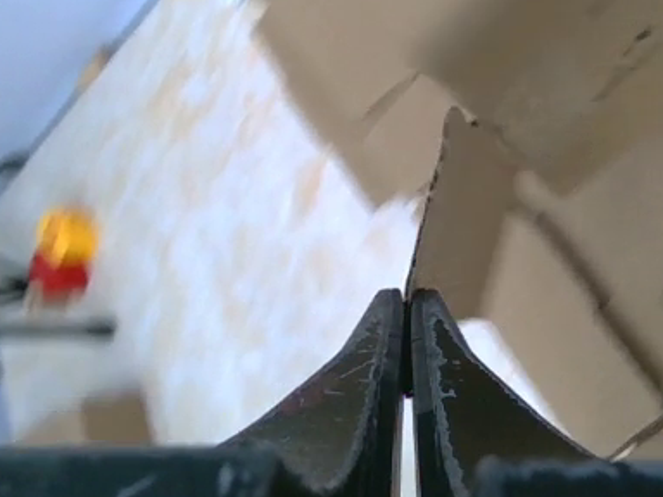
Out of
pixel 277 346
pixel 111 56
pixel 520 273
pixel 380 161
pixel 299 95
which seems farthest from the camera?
pixel 111 56

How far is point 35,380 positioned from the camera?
0.881 metres

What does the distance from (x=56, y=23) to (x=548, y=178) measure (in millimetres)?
541

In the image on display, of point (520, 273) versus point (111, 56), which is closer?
point (520, 273)

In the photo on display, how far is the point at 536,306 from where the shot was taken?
1.279 ft

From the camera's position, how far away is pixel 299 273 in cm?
57.2

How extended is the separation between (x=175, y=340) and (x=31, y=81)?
1.084ft

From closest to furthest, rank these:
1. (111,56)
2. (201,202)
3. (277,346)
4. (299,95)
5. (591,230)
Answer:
(591,230)
(299,95)
(277,346)
(201,202)
(111,56)

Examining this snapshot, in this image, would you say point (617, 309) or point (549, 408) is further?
point (549, 408)

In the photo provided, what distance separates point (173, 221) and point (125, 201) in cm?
8.2

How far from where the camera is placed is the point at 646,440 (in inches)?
13.72

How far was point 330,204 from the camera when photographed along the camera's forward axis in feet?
1.793

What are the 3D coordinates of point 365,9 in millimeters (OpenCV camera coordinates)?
(22, -153, 470)

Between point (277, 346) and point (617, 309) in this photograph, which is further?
point (277, 346)

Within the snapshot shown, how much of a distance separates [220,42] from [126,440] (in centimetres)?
35.8

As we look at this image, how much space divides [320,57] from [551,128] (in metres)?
0.178

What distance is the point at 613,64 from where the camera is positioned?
14.10 inches

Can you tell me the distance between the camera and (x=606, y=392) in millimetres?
360

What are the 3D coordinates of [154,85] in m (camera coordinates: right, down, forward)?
(-0.161, -0.152, 0.707)

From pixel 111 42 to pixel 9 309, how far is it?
1.074 ft

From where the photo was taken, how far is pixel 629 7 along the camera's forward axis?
1.150 feet

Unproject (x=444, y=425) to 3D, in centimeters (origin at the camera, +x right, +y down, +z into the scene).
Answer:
(1.2, 1.9, 8.1)

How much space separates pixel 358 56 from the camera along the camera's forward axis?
0.475m
